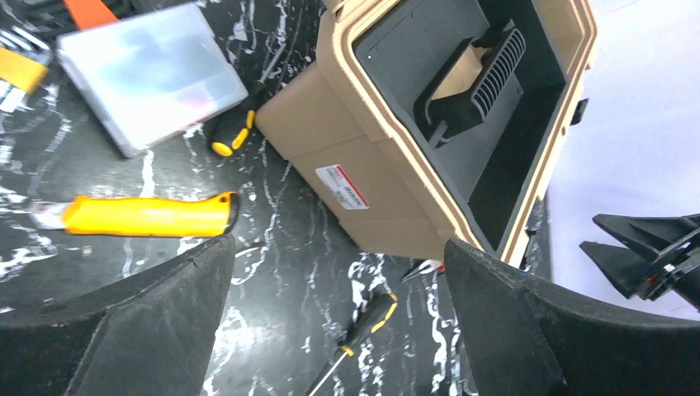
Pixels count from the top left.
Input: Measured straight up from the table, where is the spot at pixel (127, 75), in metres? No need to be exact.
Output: It's 0.04 metres up.
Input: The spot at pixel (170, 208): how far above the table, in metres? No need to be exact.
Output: Its height is 0.02 metres.
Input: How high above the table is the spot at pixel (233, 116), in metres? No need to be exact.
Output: Its height is 0.02 metres.
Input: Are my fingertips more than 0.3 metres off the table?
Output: No
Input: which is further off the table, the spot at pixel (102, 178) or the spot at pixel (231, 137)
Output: The spot at pixel (231, 137) is higher.
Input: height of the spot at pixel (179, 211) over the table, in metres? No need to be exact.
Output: It's 0.02 metres up.
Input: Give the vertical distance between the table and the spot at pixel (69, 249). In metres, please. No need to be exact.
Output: Its height is 0.00 metres.
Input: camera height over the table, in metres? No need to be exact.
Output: The camera is at 0.33 metres.
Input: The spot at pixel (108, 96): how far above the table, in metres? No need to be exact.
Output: It's 0.04 metres up.
